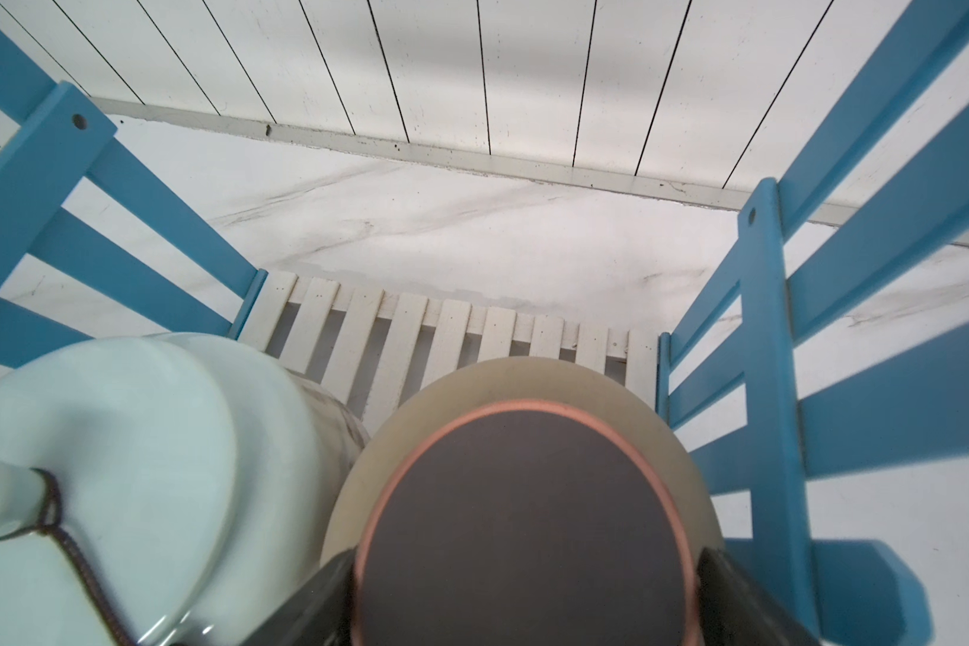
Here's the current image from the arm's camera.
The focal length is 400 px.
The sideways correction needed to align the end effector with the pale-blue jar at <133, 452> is 4.7 inches to the left.
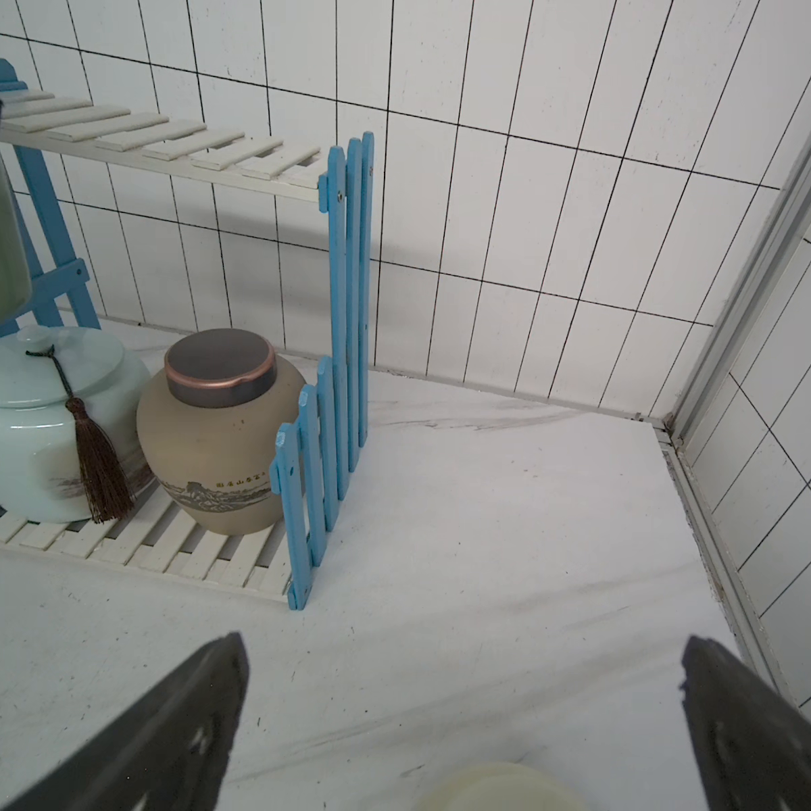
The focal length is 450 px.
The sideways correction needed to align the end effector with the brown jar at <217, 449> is 6.7 inches to the left.
